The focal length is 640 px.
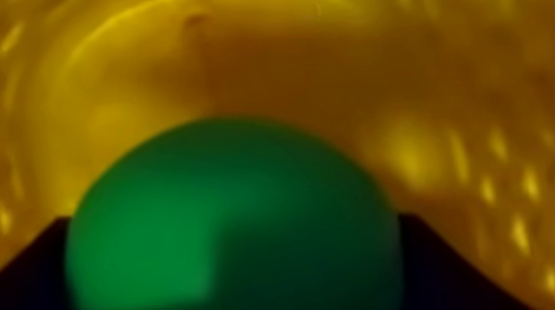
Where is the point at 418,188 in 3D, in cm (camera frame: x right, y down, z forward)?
(4.5, 1.1, 19.8)

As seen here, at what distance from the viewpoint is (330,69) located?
0.667ft

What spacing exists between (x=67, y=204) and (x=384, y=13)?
4.74 inches

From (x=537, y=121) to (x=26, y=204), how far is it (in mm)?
154

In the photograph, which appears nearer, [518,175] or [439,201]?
[518,175]

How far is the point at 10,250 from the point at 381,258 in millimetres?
124

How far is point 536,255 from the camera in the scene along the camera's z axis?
159mm

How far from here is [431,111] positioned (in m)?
0.196

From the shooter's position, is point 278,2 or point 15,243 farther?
point 278,2

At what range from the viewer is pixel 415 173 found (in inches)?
7.82

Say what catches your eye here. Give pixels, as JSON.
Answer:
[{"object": "pear", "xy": [232, 256]}]

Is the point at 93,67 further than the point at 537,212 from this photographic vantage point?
Yes

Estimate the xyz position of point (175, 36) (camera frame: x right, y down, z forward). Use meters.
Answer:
(-0.034, -0.039, 0.205)

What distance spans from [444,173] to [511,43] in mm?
55

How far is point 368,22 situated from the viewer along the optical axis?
0.202 meters

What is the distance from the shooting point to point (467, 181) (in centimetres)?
18.6

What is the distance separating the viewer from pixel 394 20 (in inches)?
7.79

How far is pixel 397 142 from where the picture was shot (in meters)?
0.200
